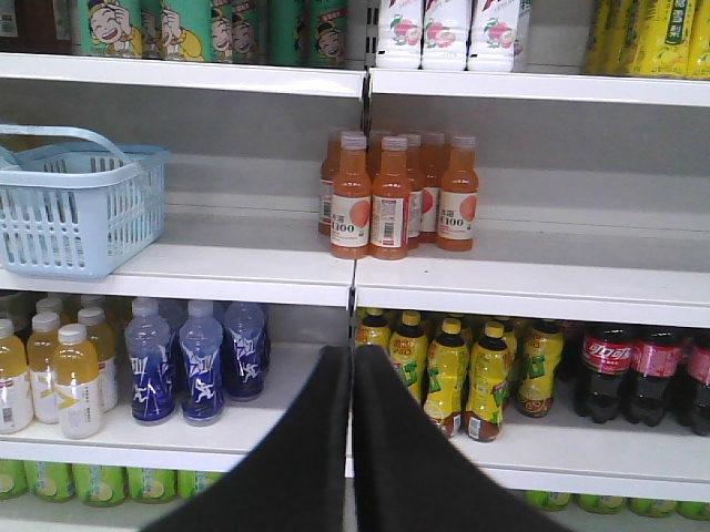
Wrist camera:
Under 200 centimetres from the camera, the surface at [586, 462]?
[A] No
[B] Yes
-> [B] Yes
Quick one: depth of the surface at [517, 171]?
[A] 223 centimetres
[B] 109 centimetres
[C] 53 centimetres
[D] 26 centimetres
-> [B] 109 centimetres
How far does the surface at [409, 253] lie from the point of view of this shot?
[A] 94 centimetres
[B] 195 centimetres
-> [A] 94 centimetres
